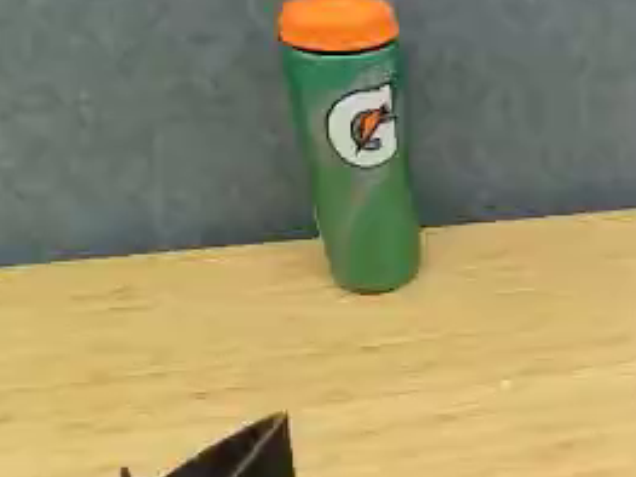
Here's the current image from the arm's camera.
Point column 163, row 93 is how far from the camera in cm? Roughly is fine. Leave out the unit.

53

Estimate the camera's range to point column 380, row 320. (Unit: cm) Roughly is fine. Leave out the unit.

44

Give the 3D distance separating point column 163, row 93 and point column 489, row 221. (Unit: cm) Roughly is fine. Leave out the unit.

29

Where along the depth axis is point column 61, row 95, counting from the camera in cm? Roughly is fine. Leave out the unit.

53

